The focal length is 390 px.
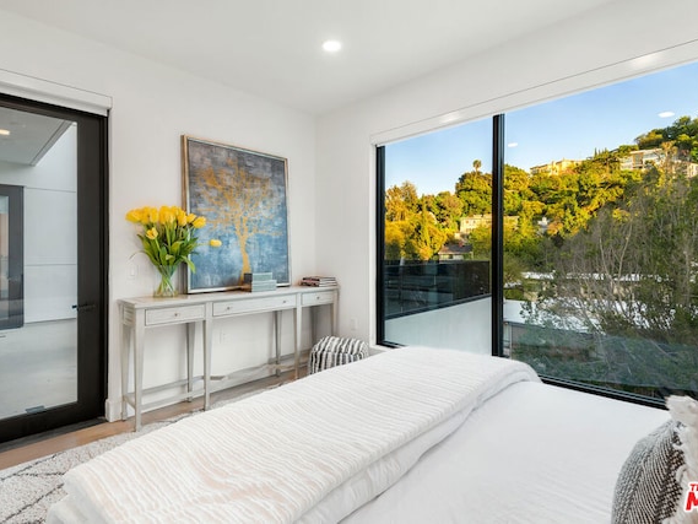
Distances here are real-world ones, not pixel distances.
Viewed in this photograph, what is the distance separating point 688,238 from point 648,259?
22cm

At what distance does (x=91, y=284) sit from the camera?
9.32 feet

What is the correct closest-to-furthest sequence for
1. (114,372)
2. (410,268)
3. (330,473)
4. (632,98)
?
(330,473)
(632,98)
(114,372)
(410,268)

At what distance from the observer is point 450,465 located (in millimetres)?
1142

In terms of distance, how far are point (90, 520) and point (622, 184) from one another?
9.60 feet

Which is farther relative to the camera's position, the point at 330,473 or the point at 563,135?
the point at 563,135

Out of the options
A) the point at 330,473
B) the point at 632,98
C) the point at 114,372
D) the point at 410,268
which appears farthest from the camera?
the point at 410,268

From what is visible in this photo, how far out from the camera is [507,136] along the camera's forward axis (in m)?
2.90

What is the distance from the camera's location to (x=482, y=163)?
3053 mm

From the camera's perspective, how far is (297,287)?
3768 millimetres

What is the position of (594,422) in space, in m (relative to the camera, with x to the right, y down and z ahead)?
(0.92, 0.60, 1.44)

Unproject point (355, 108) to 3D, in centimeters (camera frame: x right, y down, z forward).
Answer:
(6, -152, 383)

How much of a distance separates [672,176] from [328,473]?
250cm

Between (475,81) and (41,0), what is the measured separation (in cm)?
286

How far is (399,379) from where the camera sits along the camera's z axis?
160 cm

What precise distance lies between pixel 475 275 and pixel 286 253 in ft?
6.03

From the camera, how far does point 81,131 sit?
2.79m

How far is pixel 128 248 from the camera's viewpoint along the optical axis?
9.63 ft

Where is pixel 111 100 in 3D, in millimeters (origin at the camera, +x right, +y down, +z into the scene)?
(-1736, -1183, 2825)

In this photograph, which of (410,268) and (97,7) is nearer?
(97,7)

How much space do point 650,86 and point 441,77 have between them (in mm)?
1430

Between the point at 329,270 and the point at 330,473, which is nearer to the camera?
the point at 330,473

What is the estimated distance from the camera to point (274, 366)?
11.5 feet
